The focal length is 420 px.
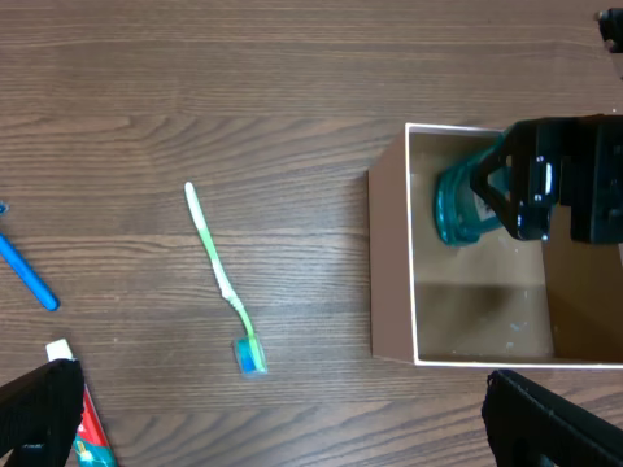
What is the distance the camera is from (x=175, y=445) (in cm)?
35.0

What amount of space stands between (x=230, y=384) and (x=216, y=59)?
1.074 ft

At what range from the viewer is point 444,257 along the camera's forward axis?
16.82 inches

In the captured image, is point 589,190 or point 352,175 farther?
point 352,175

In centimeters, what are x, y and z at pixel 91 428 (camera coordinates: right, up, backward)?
(-17.8, -15.8, -32.7)

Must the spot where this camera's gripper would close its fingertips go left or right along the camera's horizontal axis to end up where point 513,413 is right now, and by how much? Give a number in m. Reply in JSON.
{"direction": "right", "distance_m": 0.048}

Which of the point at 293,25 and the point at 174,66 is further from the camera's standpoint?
the point at 293,25

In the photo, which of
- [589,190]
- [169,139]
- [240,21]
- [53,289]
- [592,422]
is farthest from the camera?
[240,21]

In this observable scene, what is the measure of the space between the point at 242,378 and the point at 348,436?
108 millimetres

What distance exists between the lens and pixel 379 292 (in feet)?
1.249

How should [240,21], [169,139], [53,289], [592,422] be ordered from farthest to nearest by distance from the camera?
[240,21] > [169,139] > [53,289] > [592,422]

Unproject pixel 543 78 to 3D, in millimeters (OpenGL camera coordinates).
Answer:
(265, 178, -500)

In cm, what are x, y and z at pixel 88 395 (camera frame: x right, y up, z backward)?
(-18.8, -13.7, -34.2)

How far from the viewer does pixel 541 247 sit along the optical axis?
17.61 inches

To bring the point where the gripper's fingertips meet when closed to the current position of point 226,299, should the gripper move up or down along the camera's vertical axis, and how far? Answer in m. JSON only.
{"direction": "down", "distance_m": 0.025}

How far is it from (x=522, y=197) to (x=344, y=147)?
225 mm

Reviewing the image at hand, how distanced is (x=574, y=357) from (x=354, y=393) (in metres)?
0.203

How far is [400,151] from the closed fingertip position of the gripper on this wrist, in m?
0.282

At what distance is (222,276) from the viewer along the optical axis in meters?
0.380

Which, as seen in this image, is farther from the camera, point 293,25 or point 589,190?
point 293,25

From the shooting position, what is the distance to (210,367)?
36.9cm

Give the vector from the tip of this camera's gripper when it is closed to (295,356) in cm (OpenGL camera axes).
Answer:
(-0.8, -7.8, -28.9)

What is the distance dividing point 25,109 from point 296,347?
350mm

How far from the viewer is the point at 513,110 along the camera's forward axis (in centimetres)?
48.3

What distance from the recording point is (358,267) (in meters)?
0.412

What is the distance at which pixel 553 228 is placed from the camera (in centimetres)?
43.3

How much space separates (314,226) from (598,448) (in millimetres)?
354
